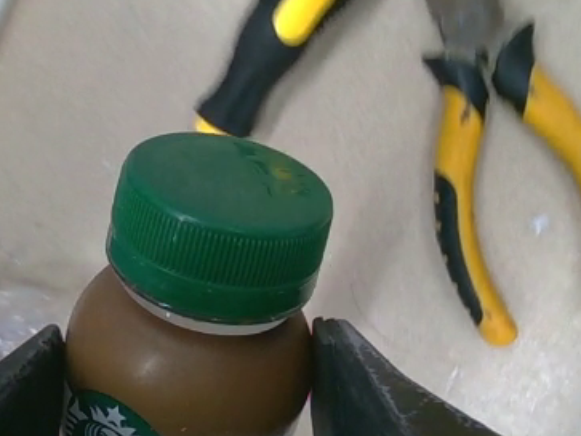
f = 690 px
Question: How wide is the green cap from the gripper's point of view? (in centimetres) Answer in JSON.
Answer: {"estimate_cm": 3.6}

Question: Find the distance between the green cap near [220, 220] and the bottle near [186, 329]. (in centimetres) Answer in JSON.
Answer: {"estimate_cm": 2.1}

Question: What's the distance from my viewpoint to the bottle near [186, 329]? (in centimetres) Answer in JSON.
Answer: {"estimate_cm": 11.6}

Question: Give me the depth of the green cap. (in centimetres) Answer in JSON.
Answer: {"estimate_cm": 10.7}

